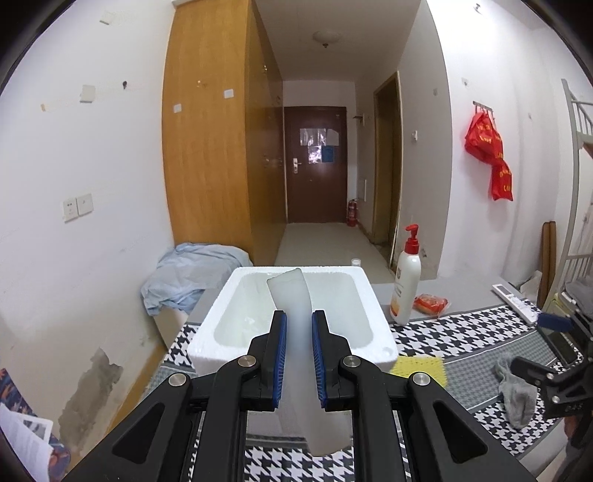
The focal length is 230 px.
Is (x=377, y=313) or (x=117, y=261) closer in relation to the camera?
(x=377, y=313)

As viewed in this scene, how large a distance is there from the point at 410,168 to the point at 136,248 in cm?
210.3

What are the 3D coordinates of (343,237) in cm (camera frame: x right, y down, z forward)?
(64.2, -29.7, 321.3)

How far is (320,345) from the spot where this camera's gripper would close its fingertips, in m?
0.04

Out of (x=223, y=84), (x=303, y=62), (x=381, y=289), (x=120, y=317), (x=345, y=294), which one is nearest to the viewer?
(x=345, y=294)

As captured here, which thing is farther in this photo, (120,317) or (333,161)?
(333,161)

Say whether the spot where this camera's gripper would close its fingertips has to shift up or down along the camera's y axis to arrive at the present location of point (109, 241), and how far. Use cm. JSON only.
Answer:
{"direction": "up", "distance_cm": 11.6}

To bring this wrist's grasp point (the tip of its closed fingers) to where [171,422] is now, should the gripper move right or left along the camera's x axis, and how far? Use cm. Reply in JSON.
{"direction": "left", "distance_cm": 3.4}

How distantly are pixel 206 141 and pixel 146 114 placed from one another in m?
0.46

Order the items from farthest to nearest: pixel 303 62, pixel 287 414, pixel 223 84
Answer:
1. pixel 303 62
2. pixel 223 84
3. pixel 287 414

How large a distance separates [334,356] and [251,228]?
4.596 feet

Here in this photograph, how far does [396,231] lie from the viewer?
2.11 metres

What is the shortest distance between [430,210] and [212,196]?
1506mm

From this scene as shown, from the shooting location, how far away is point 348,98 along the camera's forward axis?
307.1 centimetres

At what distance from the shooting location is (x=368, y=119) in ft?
8.52

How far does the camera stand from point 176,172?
126.5cm

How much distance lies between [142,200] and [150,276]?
1.494ft

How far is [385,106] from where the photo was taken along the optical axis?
2.16 meters

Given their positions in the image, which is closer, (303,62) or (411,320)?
(411,320)

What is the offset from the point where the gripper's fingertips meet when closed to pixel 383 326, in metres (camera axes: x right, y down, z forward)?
(0.079, 0.029, 0.064)

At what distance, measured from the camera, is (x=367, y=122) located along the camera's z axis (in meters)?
2.66

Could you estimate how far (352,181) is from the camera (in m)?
3.64

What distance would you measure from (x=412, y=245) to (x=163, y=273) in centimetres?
127.3

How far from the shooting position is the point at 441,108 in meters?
1.04

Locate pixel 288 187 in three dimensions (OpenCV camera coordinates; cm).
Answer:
(-16.1, -119.4, 371.9)

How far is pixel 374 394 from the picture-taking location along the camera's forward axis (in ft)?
0.18

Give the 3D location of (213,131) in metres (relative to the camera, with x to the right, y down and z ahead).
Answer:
(-0.516, -0.769, 1.165)
